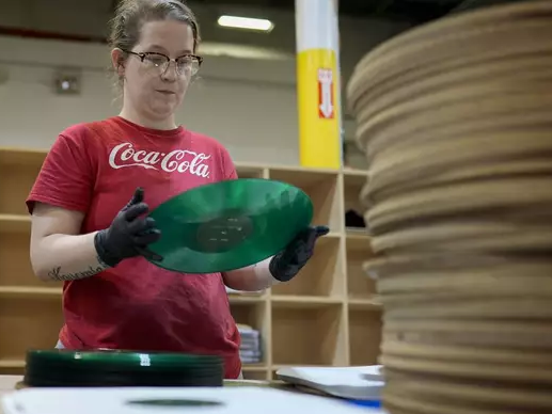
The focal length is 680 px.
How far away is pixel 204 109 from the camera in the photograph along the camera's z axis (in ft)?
14.8

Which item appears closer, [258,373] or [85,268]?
[85,268]

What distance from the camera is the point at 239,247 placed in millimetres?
915

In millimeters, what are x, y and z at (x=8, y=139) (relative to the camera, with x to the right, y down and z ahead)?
(-1601, -405, 4067)

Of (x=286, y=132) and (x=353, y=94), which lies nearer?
(x=353, y=94)

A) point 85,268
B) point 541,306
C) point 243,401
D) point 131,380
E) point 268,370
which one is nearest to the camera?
point 541,306

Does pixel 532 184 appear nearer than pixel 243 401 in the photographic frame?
Yes

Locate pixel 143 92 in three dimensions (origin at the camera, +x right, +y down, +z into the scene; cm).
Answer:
(-26, -23, 136)

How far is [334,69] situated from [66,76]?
176 centimetres

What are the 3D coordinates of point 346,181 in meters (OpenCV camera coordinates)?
(0.39, -0.14, 3.76)

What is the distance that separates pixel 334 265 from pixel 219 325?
2366 millimetres

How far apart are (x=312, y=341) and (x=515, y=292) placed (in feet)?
11.4

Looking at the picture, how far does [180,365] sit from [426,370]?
39cm

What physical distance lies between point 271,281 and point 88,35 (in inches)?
135

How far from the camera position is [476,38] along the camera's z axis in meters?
0.45

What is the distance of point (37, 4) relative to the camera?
4304 mm

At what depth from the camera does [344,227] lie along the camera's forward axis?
11.8 ft

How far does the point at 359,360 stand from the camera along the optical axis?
3856mm

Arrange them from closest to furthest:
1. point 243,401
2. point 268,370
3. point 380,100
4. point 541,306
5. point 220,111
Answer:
point 541,306 → point 380,100 → point 243,401 → point 268,370 → point 220,111

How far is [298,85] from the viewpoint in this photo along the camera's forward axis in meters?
3.54

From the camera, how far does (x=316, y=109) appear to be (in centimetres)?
343

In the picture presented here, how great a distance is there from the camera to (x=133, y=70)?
1.37m

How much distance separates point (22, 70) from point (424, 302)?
164 inches
